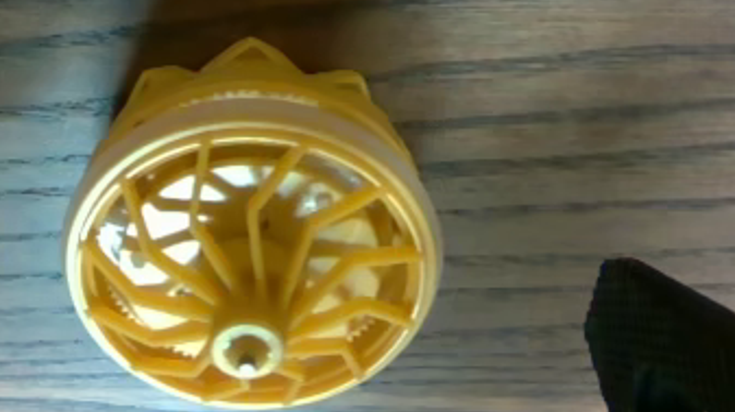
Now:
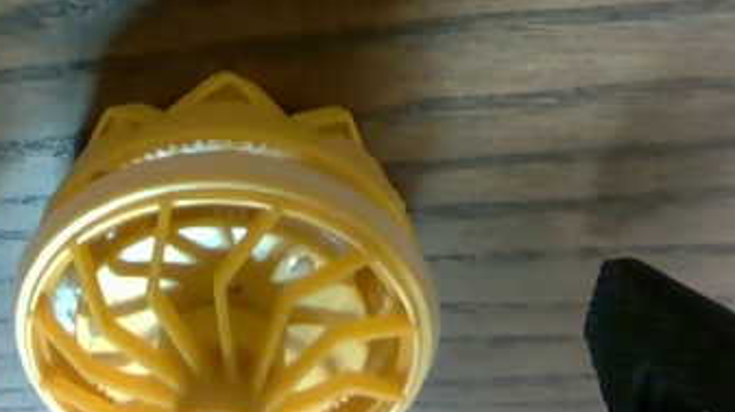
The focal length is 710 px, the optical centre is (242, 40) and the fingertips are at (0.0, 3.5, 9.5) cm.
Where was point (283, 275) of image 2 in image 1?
[305, 210]
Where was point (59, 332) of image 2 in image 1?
[106, 262]
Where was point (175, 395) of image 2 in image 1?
[212, 310]
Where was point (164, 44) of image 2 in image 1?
[197, 12]
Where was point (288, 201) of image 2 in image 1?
[311, 139]
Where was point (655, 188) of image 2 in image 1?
[633, 147]
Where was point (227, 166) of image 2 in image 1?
[257, 110]
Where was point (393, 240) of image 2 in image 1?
[402, 176]
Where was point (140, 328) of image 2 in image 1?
[180, 257]
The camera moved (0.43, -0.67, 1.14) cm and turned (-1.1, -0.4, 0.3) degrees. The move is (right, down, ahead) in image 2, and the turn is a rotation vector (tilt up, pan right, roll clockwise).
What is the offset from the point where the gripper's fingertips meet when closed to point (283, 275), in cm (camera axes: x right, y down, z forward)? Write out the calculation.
In image 1: (305, 210)
Lens distortion: small
Without the rotation = (305, 210) rotated by (1.1, 0.4, -0.3) degrees = (311, 195)
Shift in y = 195 - 275 = -80 px
Pixels from centre = 195 - 40 = 155 px
Depth = (focal length × move down - pixels from centre × move ahead) / shift = (710 × (-0.67) - 155 × 1.14) / (-80) = (-475.7 - 176.7) / (-80) = -652.4 / (-80) = 8.2 cm
Right of the camera = (x - centre x) × depth / focal length = (283 - 242) × 8.2 / 710 = 0.5 cm
Down from the camera = (y - centre y) × depth / focal length = (275 - 40) × 8.2 / 710 = 2.7 cm
From the fingertips = (right, down, depth) - fingertips = (0.5, 2.7, 8.2) - (0.0, 3.5, 9.5) = (0.5, -0.8, -1.3) cm
Between the fingers? maybe
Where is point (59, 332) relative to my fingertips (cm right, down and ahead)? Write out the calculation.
In image 1: (106, 262)
Lens distortion: small
Without the rotation = (106, 262) rotated by (1.1, 0.4, -0.3) degrees = (113, 248)
Shift in y = 248 - 332 = -84 px
Pixels from centre = 248 - 40 = 208 px
Depth = (focal length × move down - pixels from centre × move ahead) / shift = (710 × (-0.67) - 208 × 1.14) / (-84) = (-475.7 - 237.12) / (-84) = -712.82 / (-84) = 8.5 cm
Right of the camera = (x - centre x) × depth / focal length = (59 - 242) × 8.5 / 710 = -2.2 cm
Down from the camera = (y - centre y) × depth / focal length = (332 - 40) × 8.5 / 710 = 3.5 cm
From the fingertips = (right, down, depth) - fingertips = (-2.2, 3.5, 8.5) - (0.0, 3.5, 9.5) = (-2.2, 0.0, -1.0) cm
Between the fingers? maybe
